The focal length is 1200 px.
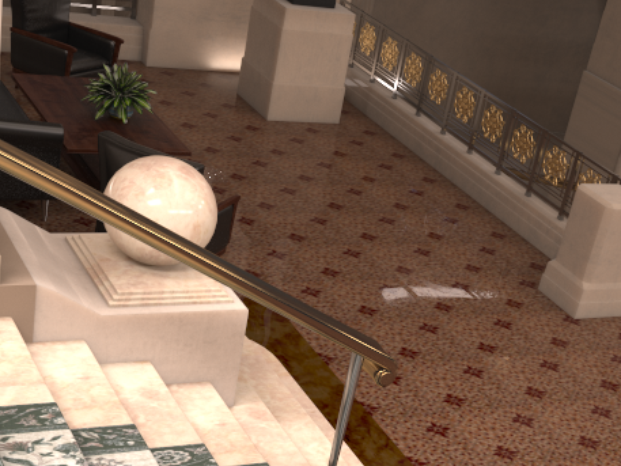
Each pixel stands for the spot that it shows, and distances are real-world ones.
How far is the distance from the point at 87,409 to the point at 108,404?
3.6 inches

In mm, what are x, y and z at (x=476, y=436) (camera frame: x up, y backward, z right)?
(-1083, -6296, 885)

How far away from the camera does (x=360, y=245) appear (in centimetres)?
847

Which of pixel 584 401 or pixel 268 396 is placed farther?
pixel 584 401

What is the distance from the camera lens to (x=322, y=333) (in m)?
4.79

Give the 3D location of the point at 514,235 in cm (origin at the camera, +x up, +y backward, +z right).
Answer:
(-2, -920, 156)

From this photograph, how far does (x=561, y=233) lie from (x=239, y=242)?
2420mm

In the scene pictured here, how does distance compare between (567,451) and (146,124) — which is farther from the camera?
(146,124)

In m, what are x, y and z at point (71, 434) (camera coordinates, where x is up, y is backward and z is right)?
(-0.70, -4.20, -0.84)

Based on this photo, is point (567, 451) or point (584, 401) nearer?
point (567, 451)

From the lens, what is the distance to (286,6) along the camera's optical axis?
10396 millimetres

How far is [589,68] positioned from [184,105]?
247 inches

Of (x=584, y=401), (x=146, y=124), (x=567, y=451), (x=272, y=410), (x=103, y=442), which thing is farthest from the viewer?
(x=146, y=124)

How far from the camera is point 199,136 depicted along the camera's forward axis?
9941 millimetres

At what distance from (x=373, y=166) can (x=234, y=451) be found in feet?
17.7

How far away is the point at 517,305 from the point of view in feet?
26.3

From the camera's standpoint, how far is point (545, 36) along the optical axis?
73.4 feet

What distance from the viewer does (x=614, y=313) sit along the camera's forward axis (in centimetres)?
811

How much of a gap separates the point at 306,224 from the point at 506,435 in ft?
9.05

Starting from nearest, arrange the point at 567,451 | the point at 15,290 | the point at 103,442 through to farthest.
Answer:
the point at 103,442, the point at 15,290, the point at 567,451

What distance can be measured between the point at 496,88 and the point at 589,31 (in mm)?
2107

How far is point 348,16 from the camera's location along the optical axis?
34.8 feet

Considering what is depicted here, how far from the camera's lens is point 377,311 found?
752 centimetres
